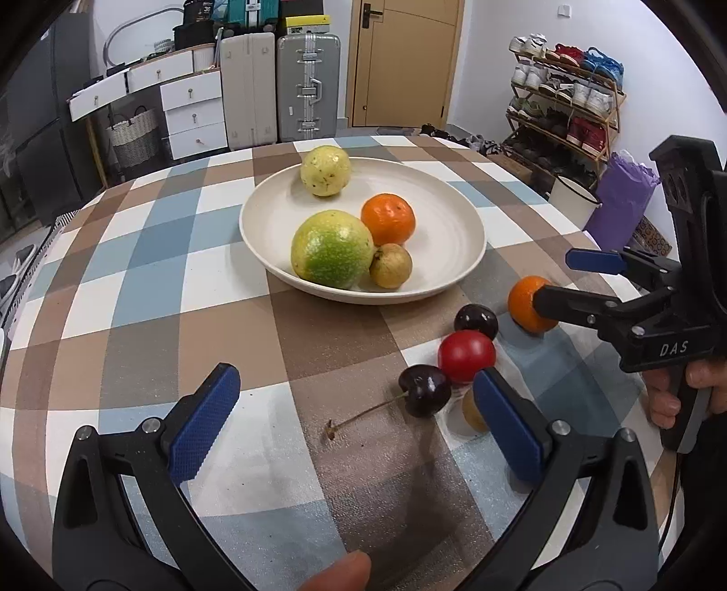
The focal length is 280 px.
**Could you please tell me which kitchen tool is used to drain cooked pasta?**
A colander.

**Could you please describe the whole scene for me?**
A table with a checked cloth in brown, blue and white holds a pale round dish with several fruits in it, and more small round fruits lie on the cloth nearby. A black gripper with blue pads is in the foreground, and a hand holds another similar gripper on the right. Behind the table are suitcases, white drawers, a wooden door and a rack full of shoes.

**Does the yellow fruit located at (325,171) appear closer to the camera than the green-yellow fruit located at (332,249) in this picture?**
No.

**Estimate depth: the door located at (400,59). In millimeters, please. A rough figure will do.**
1767 millimeters.

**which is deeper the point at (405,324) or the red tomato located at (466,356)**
The point at (405,324).

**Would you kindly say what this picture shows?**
It shows fruits in a dish and on a checked tablecloth, with two black grippers with blue pads around them in a room.

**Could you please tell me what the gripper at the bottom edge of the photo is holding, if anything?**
Its jaws are open and it does not appear to be holding anything.

